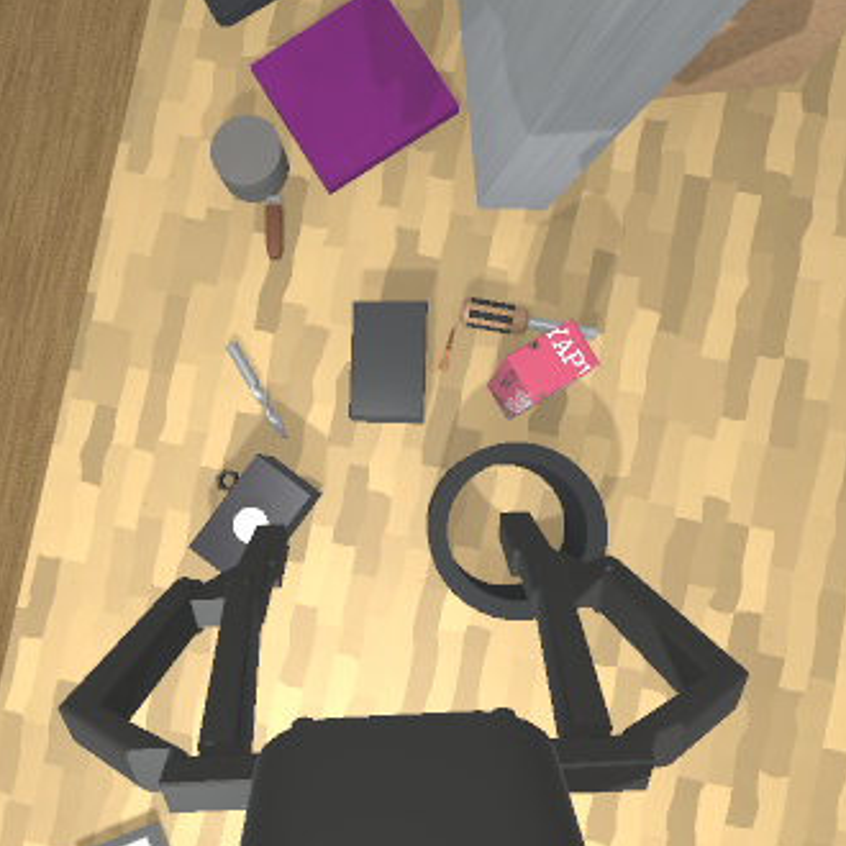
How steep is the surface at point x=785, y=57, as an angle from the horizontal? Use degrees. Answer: 90 degrees.
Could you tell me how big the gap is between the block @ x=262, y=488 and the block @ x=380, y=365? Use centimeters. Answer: 4.9 centimeters.
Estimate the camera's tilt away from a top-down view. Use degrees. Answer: 6 degrees.
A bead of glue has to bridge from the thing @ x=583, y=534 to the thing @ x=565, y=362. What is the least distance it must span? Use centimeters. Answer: 1.7 centimeters.
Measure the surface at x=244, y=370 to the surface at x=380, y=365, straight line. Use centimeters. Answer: 9.0 centimeters.
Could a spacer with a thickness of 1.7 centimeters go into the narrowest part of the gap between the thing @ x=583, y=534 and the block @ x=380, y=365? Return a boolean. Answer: True
